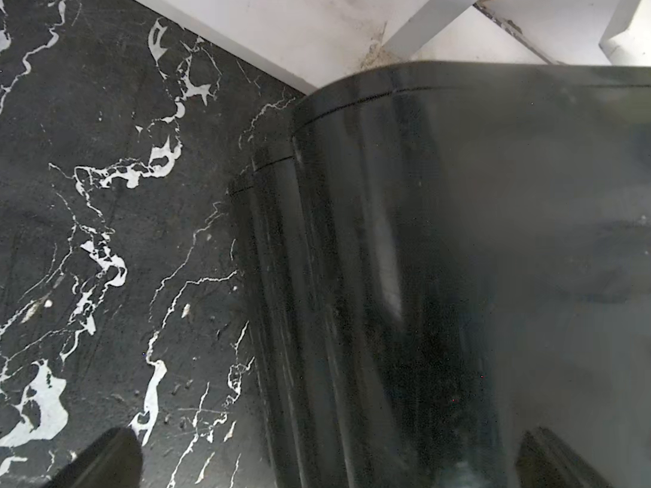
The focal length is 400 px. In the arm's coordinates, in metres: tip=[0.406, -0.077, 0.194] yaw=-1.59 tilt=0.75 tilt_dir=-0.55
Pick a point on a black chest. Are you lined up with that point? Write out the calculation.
Black chest: at (515, 246)
Where the gripper would land, going straight down: (209, 351)
Gap right in the picture ≈ 0.062 m
Gap up in the picture ≈ 0.047 m
Picture right, in the arm's axes = (cos(yaw), sin(yaw)) = (cos(-1.59), sin(-1.59)) = (-0.019, -1.000)
Picture up, in the arm's axes = (-sin(yaw), cos(yaw)) = (1.000, -0.019)
Move = gap right × picture right + gap up × picture up = 0.062 × (-0.019, -1.000) + 0.047 × (1.000, -0.019) = (0.046, -0.063) m
Target = tip + move = (0.406, -0.077) + (0.046, -0.063) = (0.452, -0.140) m
Length of the move = √(0.046² + (-0.063)²) = 0.078 m
Lined up (within 0.02 m)? 0.078 ≥ 0.02, so no
